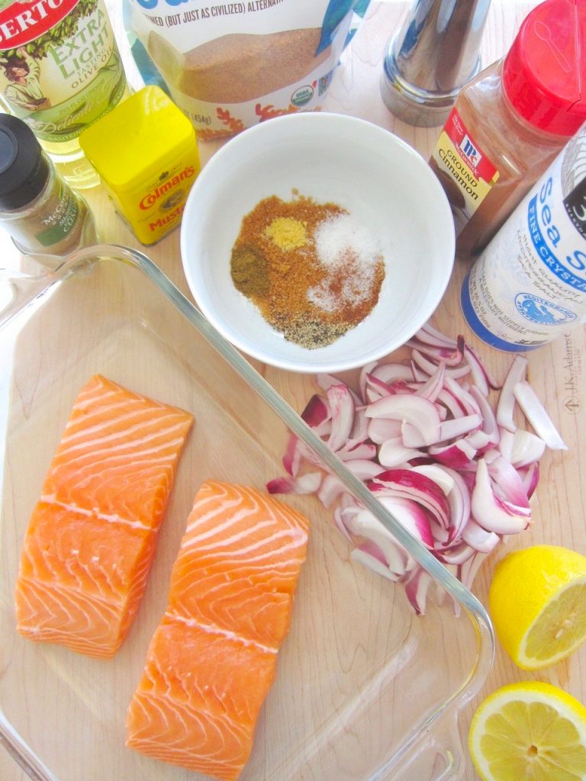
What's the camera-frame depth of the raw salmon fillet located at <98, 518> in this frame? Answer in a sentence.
From where the picture was taken, the raw salmon fillet located at <98, 518> is about 0.456 m away.
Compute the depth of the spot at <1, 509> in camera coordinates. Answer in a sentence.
In this image, the depth of the spot at <1, 509> is roughly 0.465 m.
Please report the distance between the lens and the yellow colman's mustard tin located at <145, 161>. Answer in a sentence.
In this image, the depth of the yellow colman's mustard tin located at <145, 161> is roughly 0.412 m.
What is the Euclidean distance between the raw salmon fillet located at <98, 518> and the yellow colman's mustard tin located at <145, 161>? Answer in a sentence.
Measured in 3D, the distance from the raw salmon fillet located at <98, 518> to the yellow colman's mustard tin located at <145, 161> is 0.182 m.
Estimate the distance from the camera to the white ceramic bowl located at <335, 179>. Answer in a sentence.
Along the camera's viewing axis, the white ceramic bowl located at <335, 179> is 0.470 m out.
